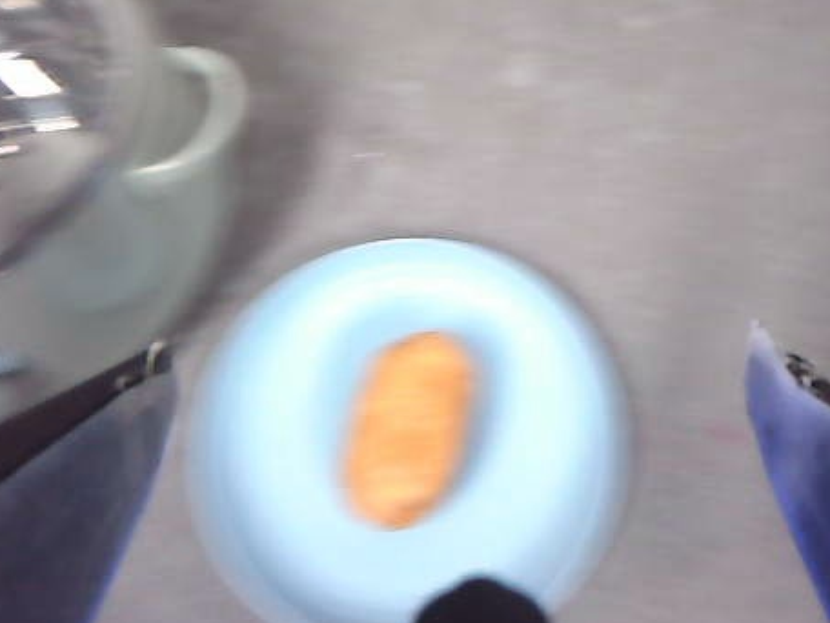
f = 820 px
[request] To place a cup beside the lid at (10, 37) on the side away from the orange-brown potato, should it go left or right of the lid in the image?
A) left
B) right
[reply] A
[request] If the robot visits the lid first and then the orange-brown potato, which way does it travel between them, right or left?
A) left
B) right
[reply] B
